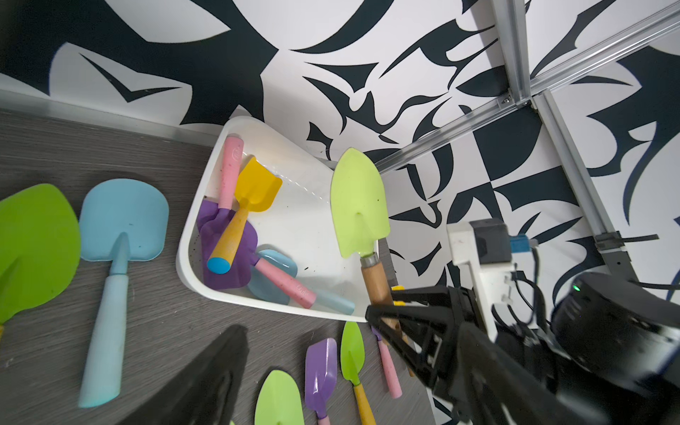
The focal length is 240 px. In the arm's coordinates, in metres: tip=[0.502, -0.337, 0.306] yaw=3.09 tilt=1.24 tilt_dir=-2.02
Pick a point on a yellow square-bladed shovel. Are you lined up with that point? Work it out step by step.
Yellow square-bladed shovel: pixel (254, 190)
Spot straight below the gripper: (146, 360)
Offset right in the picture ≈ 0.051 m
Offset up in the picture ≈ 0.218 m
Picture right, in the arm's axes = (cos(yaw), sin(yaw)) = (cos(3.09), sin(3.09)) = (-0.999, 0.052)
Picture up, in the arm's axes = (-sin(yaw), cos(yaw)) = (-0.052, -0.999)
Move = offset right × picture right + offset up × picture up = 0.051 × (-0.999, 0.052) + 0.218 × (-0.052, -0.999) = (-0.062, -0.215) m
Goal = tip + move = (0.502, -0.337) + (-0.062, -0.215) = (0.440, -0.552) m
Distance to move = √((-0.062)² + (-0.215)²) = 0.224 m
Lined up (within 0.02 m)? 0.224 ≥ 0.02, so no
